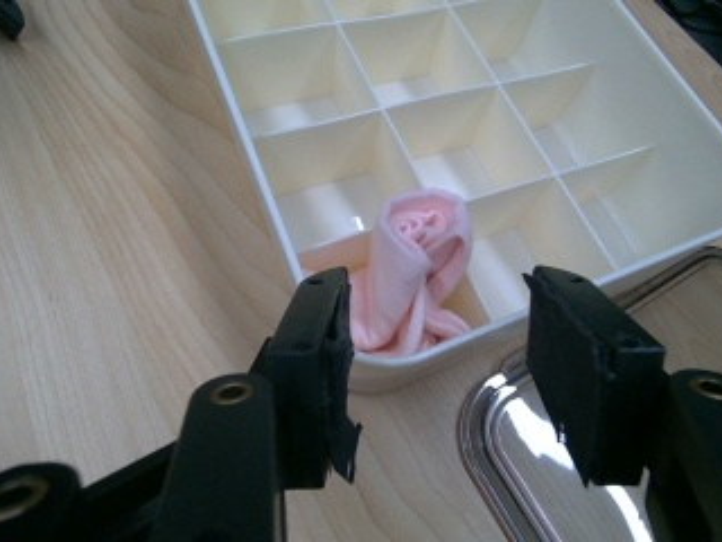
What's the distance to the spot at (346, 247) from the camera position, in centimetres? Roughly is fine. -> 20 cm
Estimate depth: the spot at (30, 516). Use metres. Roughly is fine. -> 0.05 m
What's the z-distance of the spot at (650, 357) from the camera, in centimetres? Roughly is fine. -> 7 cm
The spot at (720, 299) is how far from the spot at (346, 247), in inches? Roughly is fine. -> 8 in
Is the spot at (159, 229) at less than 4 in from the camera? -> no
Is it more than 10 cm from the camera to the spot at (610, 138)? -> yes
